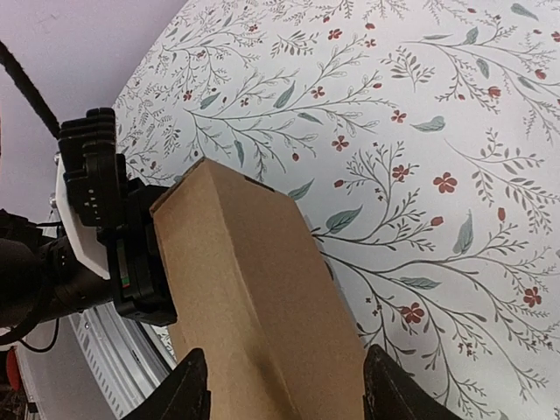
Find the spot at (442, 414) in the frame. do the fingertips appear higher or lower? higher
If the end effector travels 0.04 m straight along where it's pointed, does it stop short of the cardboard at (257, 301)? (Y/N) N
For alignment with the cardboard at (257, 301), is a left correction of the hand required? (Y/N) Y
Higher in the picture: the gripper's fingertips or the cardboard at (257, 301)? the cardboard at (257, 301)
